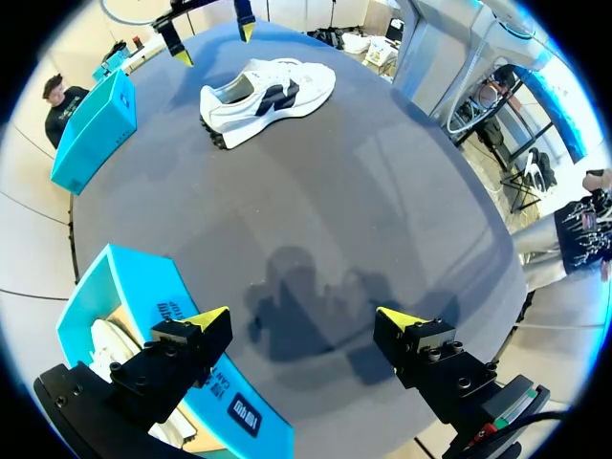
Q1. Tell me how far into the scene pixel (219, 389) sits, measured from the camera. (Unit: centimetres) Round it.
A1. Maybe 18 centimetres.

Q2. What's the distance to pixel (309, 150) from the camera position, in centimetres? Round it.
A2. It's roughly 34 centimetres from the lens.

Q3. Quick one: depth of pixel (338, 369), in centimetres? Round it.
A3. About 26 centimetres.

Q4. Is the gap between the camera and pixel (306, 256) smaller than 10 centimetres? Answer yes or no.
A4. no

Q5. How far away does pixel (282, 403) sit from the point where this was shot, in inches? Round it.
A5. It's about 9 inches away.

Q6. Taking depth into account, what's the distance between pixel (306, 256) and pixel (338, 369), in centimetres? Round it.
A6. About 19 centimetres, straight-line.

